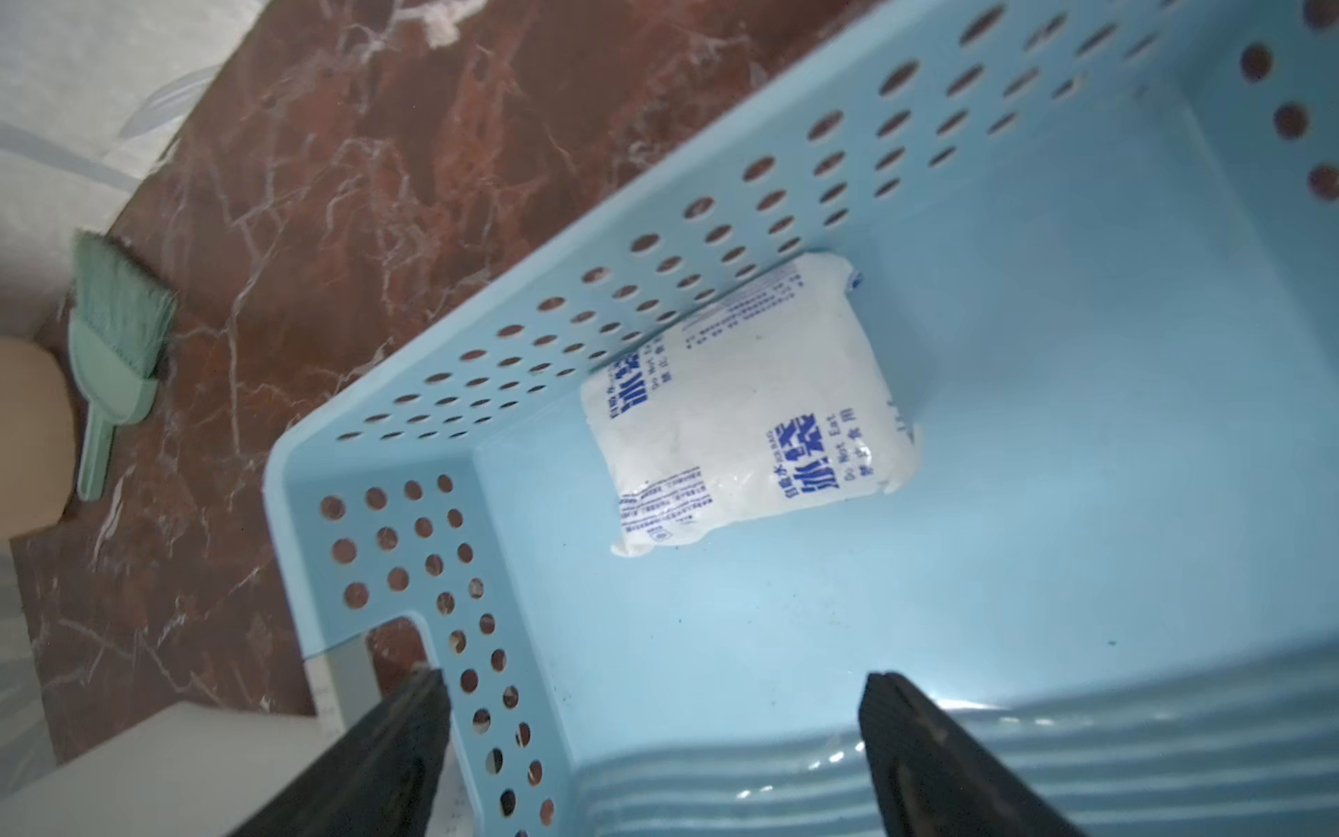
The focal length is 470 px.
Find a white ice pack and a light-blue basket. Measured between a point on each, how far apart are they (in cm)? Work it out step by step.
White ice pack: pixel (746, 420), depth ≈ 14.7 cm
Light-blue basket: pixel (1067, 172), depth ≈ 13.9 cm
Gap across the image ≈ 11.6 cm
Depth gap = 14.7 − 13.9 = 0.8 cm
Straight-line distance = √(gap across the image² + depth gap²) = √(11.6² + 0.8²) = 11.6 cm
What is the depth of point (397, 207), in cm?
24.8
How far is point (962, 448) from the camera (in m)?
0.152
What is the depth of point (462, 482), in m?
0.222
